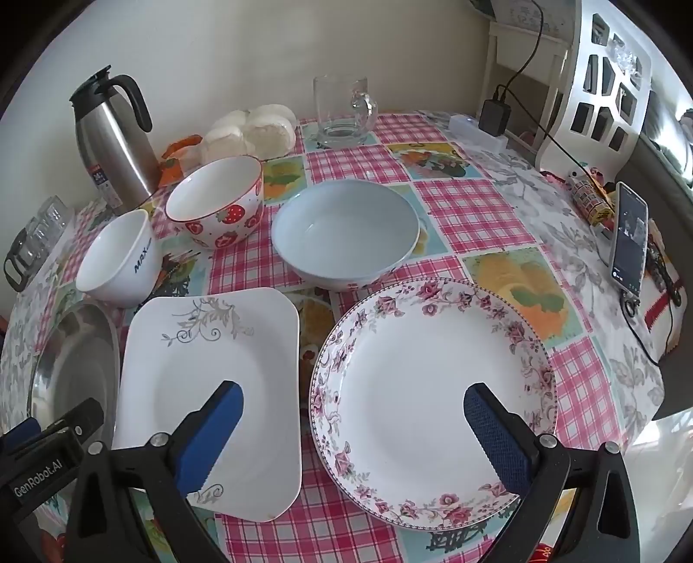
I need to know: is point 438,228 over 10 centimetres from the camera?
=> Yes.
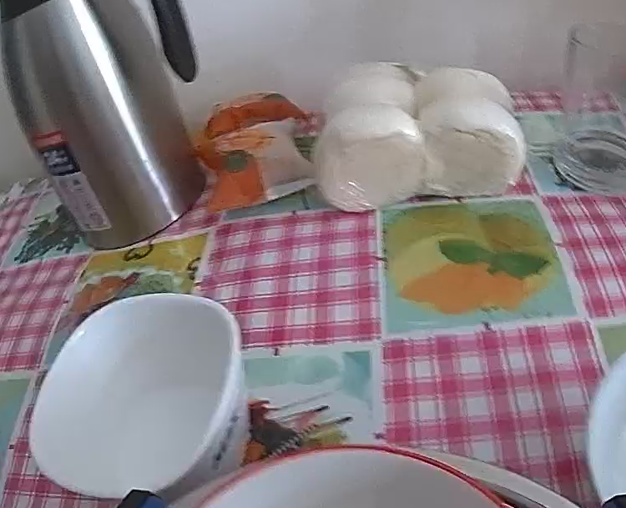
I need to know: is point 26,315 over 90 centimetres from the camera?
=> No.
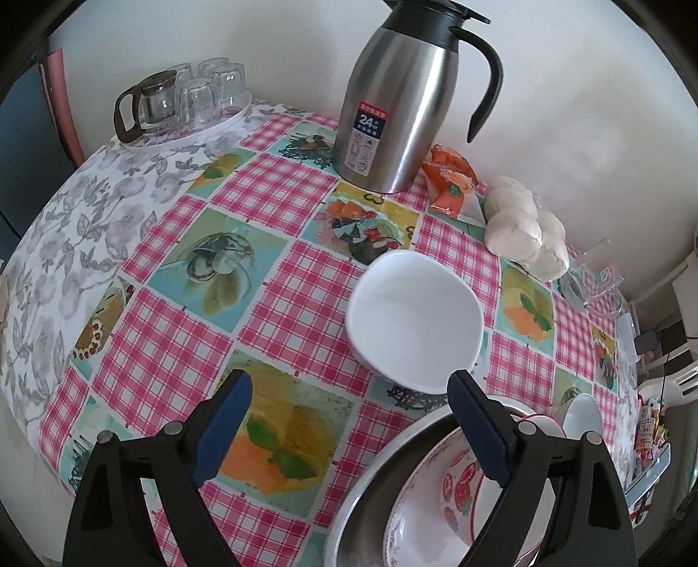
I need to know: is point 513,322 over 10 centimetres from the camera?
=> Yes.
